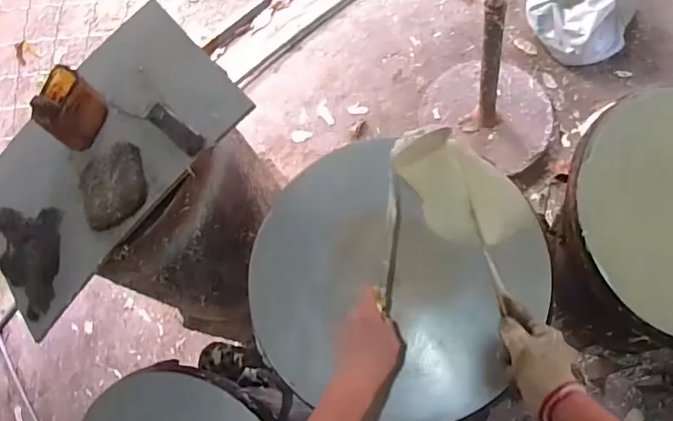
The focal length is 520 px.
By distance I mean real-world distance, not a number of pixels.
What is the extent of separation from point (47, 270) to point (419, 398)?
53.8 centimetres

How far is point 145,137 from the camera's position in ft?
2.327

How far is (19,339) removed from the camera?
168.7 cm

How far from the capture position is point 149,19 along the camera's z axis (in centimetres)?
80.6

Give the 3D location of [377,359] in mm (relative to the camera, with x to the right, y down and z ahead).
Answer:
(38, 156, 533)

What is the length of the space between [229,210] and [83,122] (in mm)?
272

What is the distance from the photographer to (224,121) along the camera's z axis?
68.2cm

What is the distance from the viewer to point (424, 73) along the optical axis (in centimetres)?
170.7

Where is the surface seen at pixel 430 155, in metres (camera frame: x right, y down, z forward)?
(0.122, -0.071, 0.669)

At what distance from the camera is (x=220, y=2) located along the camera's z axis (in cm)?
214.0

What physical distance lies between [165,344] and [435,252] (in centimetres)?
119.4

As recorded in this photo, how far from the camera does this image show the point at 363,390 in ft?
1.653

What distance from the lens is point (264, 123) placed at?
1.749 metres

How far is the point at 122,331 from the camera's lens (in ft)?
5.257

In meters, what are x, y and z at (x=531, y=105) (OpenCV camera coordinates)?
(0.621, -0.338, 1.576)
